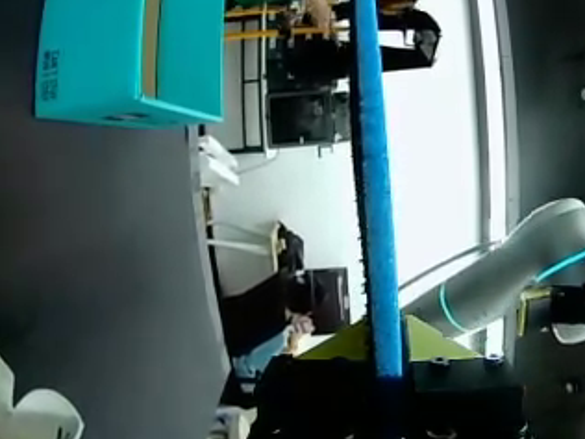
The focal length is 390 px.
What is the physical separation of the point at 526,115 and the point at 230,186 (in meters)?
2.487

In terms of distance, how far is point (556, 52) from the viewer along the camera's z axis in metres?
2.485

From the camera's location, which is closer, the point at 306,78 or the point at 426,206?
the point at 306,78

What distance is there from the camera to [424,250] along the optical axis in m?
3.205

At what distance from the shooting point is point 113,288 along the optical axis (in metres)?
0.529

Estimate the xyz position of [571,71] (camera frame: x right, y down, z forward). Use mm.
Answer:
(2287, -1222, 2485)

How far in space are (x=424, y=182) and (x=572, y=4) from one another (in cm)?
211.7

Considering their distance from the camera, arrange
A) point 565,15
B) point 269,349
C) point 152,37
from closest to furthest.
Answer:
point 152,37 < point 269,349 < point 565,15

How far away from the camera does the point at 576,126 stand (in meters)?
2.566

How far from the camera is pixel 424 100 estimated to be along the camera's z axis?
9.864ft

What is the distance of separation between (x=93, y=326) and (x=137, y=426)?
0.587ft

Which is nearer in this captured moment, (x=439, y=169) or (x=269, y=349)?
(x=269, y=349)

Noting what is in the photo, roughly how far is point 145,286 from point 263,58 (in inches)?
90.73

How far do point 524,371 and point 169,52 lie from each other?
3753 millimetres

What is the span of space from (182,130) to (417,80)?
2.650 m

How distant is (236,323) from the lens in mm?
2264

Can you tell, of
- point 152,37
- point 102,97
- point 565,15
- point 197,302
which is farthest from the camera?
point 565,15

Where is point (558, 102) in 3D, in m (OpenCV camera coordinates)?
(2.152, -0.938, 2.564)

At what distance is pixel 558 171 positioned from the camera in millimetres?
2667

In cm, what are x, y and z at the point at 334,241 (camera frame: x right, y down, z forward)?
(33.9, 18.3, 321.6)

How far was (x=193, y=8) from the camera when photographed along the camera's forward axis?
0.659 metres

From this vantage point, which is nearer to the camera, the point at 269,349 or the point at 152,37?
the point at 152,37

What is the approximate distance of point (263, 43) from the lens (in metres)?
2.569
